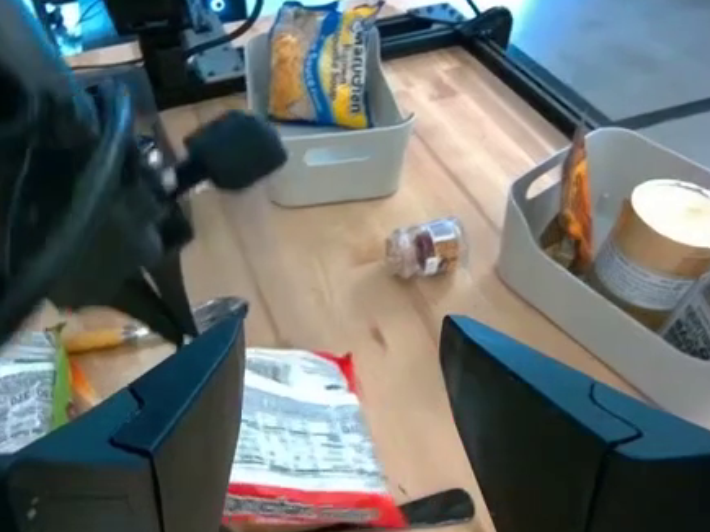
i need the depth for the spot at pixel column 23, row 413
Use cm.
30.1 centimeters.
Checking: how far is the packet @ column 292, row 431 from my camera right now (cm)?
31.4 centimeters.
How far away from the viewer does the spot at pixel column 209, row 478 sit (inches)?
3.1 inches.
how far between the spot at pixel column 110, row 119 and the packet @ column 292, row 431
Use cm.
20.1 centimeters.
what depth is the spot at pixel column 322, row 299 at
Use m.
0.418 meters.
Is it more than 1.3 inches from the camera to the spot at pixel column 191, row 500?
Yes.
